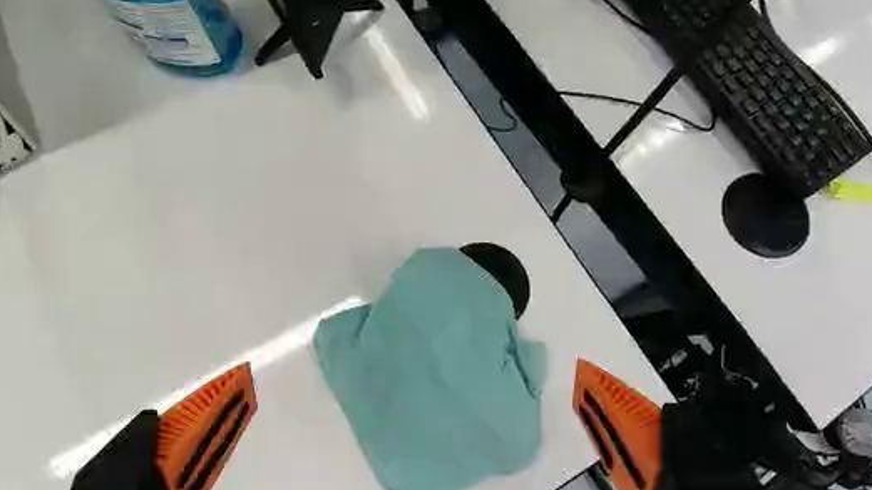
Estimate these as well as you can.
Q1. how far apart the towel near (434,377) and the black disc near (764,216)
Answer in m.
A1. ~0.375m

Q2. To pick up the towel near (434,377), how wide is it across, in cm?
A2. 16.9cm, roughly.

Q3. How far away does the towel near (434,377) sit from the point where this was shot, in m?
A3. Looks like 0.340m.

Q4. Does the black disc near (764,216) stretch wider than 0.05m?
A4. Yes.

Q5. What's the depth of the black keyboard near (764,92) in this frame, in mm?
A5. Close to 401mm.

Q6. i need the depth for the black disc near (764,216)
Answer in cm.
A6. Looks like 40.1cm.

